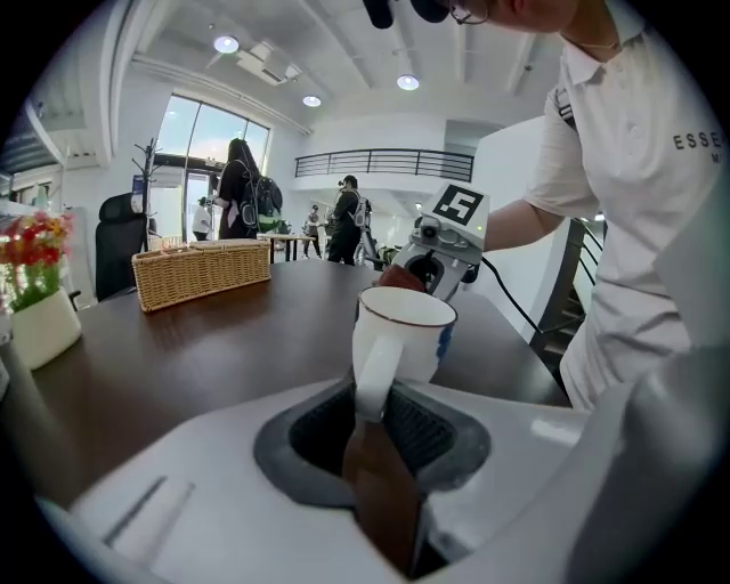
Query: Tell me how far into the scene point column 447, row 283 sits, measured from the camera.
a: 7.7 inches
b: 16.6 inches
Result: a
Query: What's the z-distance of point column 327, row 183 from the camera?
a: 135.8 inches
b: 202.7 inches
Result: b
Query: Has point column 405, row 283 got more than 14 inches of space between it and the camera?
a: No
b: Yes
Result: a
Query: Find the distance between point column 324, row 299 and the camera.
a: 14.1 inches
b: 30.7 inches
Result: a
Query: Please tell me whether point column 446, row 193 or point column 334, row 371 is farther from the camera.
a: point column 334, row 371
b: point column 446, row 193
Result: b
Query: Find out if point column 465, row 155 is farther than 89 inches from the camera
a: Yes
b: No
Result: a
